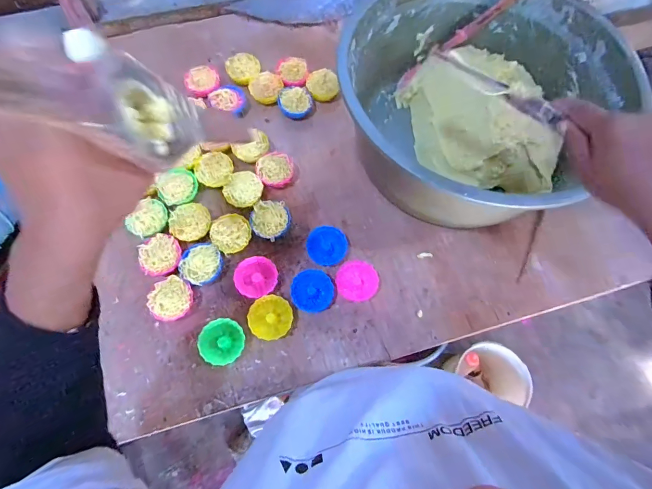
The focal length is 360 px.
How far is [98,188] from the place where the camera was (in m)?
0.230

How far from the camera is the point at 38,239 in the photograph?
0.221m

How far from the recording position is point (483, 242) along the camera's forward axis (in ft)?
1.884

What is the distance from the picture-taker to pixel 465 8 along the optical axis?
1.950ft

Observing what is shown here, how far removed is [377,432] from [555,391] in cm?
121.5

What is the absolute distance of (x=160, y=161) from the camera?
0.744 ft

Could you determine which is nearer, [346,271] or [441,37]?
[346,271]

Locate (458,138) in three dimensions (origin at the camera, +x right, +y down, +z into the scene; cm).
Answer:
(21.2, -16.9, 56.9)

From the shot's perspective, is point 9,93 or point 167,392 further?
point 167,392

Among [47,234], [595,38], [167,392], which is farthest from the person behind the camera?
[595,38]

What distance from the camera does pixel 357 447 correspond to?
0.905 feet

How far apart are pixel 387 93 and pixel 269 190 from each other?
0.298 m

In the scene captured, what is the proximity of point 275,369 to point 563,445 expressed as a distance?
337 mm

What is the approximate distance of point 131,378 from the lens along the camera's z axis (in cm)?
48.2

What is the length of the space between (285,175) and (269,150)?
0.059 m

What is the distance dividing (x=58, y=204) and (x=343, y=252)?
377 mm

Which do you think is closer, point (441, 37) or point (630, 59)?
point (630, 59)

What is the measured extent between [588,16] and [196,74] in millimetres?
628

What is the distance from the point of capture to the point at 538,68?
0.605 metres

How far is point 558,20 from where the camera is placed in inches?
21.80

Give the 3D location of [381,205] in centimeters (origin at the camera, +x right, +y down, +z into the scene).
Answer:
(9.2, -6.5, 59.2)

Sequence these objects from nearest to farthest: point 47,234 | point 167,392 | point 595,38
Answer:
point 47,234
point 167,392
point 595,38

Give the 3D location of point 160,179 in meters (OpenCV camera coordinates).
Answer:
(-0.257, -0.101, 0.551)
